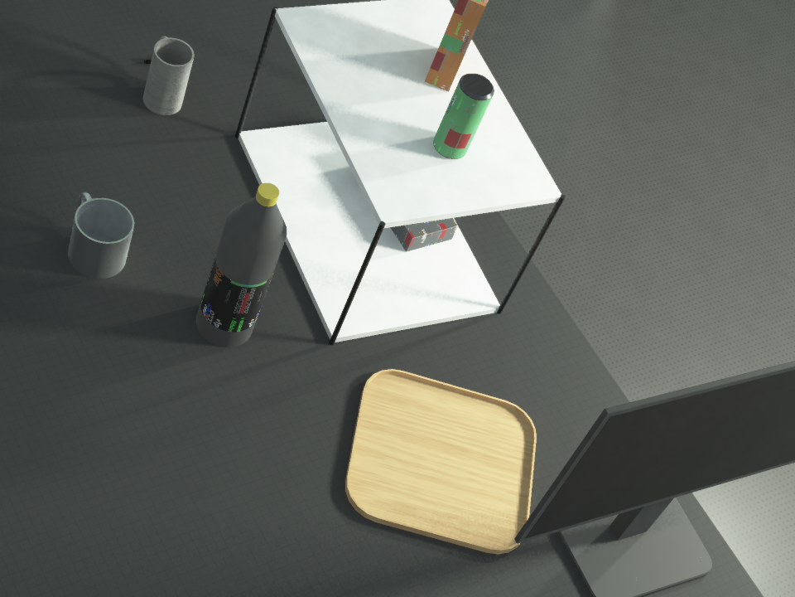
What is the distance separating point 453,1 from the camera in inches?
167.31

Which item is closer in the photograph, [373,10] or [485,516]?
[485,516]

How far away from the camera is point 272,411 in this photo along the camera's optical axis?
90.47 inches

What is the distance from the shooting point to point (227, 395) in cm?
229.3

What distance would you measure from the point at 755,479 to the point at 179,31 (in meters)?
1.678

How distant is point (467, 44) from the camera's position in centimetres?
232.0

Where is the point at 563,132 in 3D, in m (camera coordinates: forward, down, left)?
(4.051, -0.433, -0.433)

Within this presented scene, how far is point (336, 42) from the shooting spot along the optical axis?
239.2cm

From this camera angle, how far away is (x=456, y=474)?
2319 mm

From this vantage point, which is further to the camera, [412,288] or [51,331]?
[412,288]

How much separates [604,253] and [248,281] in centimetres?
175.6

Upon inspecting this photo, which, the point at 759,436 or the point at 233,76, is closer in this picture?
the point at 759,436

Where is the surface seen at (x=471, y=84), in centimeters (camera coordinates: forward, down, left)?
(221.6, -30.4, -10.6)

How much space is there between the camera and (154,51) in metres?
2.520

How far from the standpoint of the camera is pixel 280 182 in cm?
256.6

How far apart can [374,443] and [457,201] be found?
1.248 ft

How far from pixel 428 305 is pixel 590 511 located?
0.507 metres

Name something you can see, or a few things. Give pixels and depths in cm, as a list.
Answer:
- can (463, 115): 223.4 cm
- tray (441, 461): 232.6 cm
